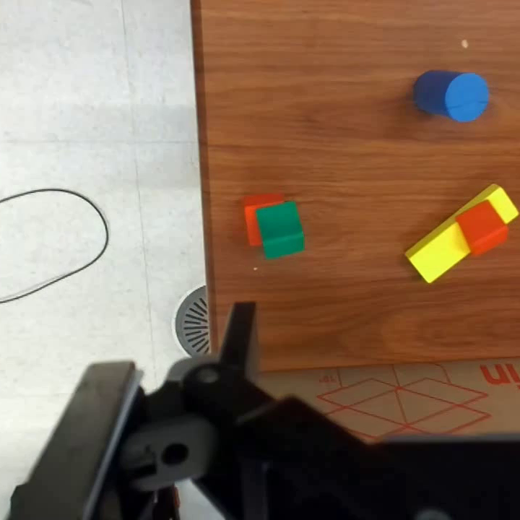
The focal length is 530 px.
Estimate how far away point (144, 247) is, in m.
1.16
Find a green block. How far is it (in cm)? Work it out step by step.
Pixel: (279, 219)
Opposite edges: (275, 205), (286, 255)
Span in the image = √((286 - 275)² + (255 - 205)²) = 51 px
Actual span ≈ 3.6 cm
Depth = focal length × actual span / span in the image = 530 × 3.6 / 51 = 37.4 cm
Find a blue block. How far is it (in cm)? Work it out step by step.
Pixel: (449, 92)
Opposite edges: (449, 117), (453, 71)
Span in the image = √((453 - 449)² + (117 - 71)²) = 46 px
Actual span ≈ 2.8 cm
Depth = focal length × actual span / span in the image = 530 × 2.8 / 46 = 32.3 cm
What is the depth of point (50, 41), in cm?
99.1
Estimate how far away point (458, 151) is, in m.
0.41
